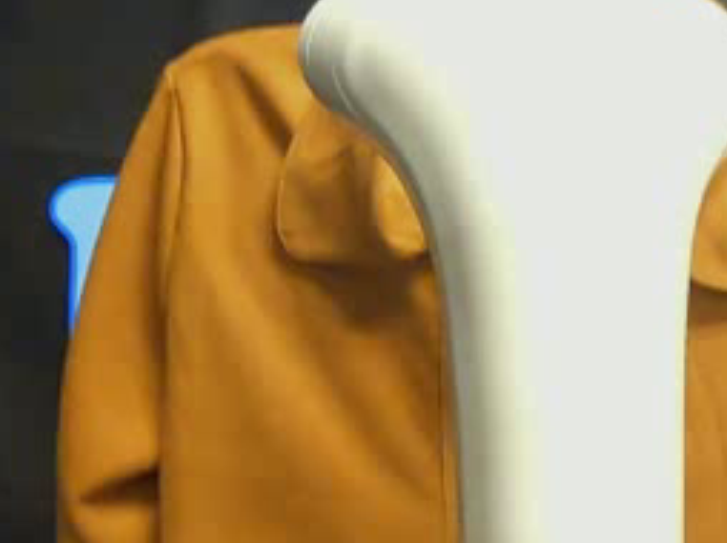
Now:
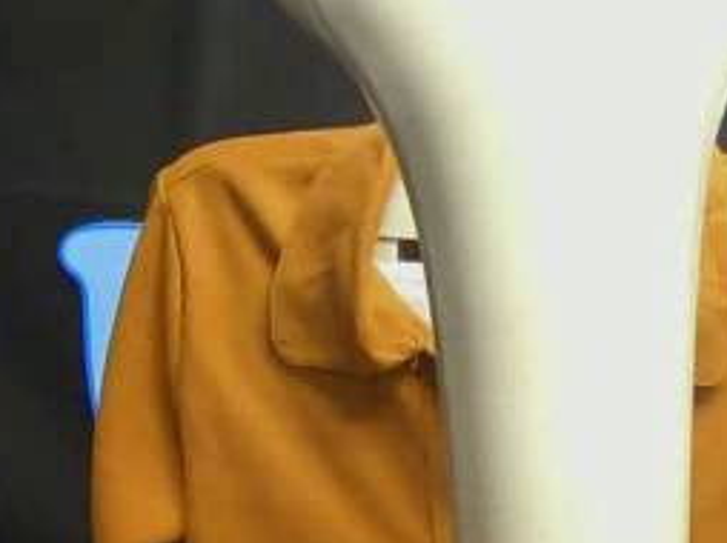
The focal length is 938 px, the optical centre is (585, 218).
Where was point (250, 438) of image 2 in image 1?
[242, 346]
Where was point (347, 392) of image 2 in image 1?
[354, 294]
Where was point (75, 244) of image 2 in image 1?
[67, 198]
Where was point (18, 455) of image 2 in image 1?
out of view
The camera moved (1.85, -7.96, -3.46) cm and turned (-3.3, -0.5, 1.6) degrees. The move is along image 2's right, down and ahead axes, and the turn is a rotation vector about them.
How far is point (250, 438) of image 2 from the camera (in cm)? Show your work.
Match in image 1: (242, 346)
Lens distortion: too large to triangulate
Estimated depth ≈ 42.8 cm
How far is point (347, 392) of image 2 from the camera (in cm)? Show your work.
Match in image 1: (354, 294)
Lens distortion: too large to triangulate
Estimated depth ≈ 43.5 cm
